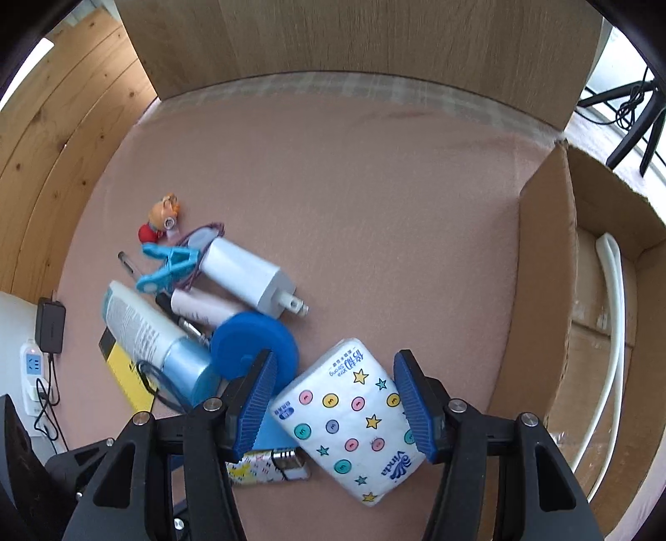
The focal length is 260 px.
The camera sees point (284, 243) at a depth of sixteen centimetres.
The camera sees point (476, 273) at a depth of fourteen centimetres.
Point (129, 395) has a depth from the camera of fifteen centimetres.
The z-distance from the camera to point (277, 411) is ten centimetres.
Relative to the camera, point (275, 443) sits at a depth of thirteen centimetres.
Measured from the camera, the farther of point (217, 376) and point (388, 405) is point (217, 376).
Straight-line distance, point (275, 443) to point (217, 376): five centimetres.
